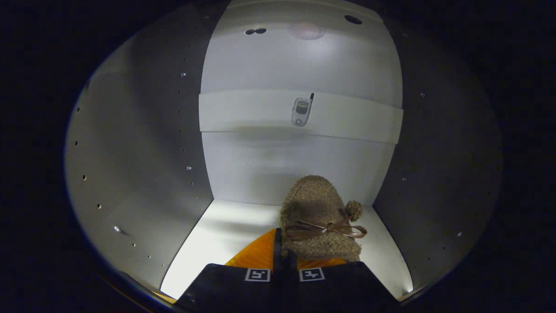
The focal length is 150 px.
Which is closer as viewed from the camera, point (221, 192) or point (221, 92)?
point (221, 92)

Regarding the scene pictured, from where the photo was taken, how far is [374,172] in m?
0.23

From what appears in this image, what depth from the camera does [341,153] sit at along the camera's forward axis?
0.738 ft

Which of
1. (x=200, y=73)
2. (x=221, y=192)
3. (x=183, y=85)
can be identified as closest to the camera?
(x=183, y=85)

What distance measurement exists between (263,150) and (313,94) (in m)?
0.12

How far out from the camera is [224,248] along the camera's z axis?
0.17m

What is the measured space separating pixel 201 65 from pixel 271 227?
0.33m

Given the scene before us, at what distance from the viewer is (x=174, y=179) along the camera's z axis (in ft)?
0.55

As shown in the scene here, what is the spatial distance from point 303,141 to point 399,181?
180mm

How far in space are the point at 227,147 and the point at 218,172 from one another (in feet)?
0.19

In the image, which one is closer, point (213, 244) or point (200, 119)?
point (213, 244)

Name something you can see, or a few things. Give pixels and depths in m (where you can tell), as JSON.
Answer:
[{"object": "white shoe cabinet", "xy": [140, 177]}, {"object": "white cabinet floor", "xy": [218, 236], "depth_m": 0.188}, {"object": "small silver flip phone", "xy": [302, 111], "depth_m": 0.206}, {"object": "white crossboard", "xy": [246, 115], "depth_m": 0.214}]

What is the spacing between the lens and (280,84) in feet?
0.64

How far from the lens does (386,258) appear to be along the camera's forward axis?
12.5cm

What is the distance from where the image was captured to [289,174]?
24.7 cm

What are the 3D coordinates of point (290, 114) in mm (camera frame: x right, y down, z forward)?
(17, -69, 209)

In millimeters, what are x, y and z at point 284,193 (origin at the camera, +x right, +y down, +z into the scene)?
(11, 76, 262)

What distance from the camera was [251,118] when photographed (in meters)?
0.21
